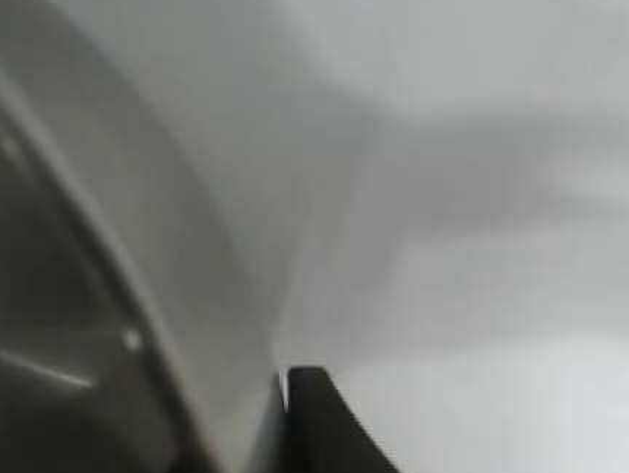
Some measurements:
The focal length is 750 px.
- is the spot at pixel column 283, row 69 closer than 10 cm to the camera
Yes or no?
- no
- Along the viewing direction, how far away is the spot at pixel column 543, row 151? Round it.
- 15 cm
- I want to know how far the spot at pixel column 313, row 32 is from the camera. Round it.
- 16 cm
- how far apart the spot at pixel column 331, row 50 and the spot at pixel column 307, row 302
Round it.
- 5 cm
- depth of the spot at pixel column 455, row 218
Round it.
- 16 cm
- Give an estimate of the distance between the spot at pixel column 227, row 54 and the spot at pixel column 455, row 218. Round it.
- 6 cm
